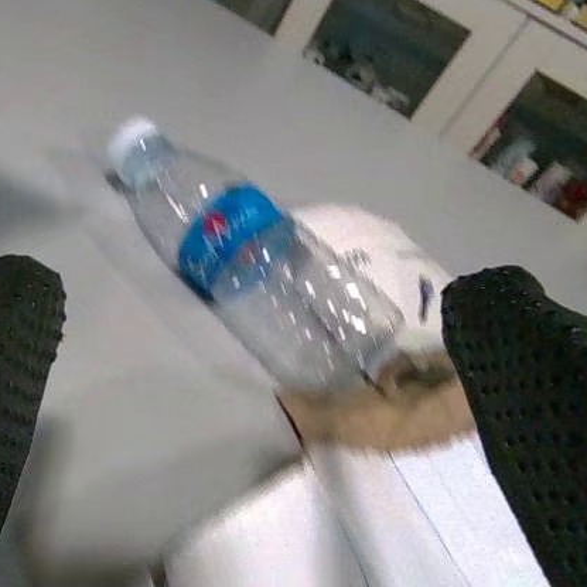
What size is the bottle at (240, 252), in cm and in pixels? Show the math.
Physical size ≈ 15.6 cm
Edges: (115, 135), (374, 378)
Apparent size = √((374 - 115)² + (378 - 135)²) = 355 px
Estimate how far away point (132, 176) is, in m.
0.26
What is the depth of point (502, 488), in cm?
8.3
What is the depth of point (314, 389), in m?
0.22
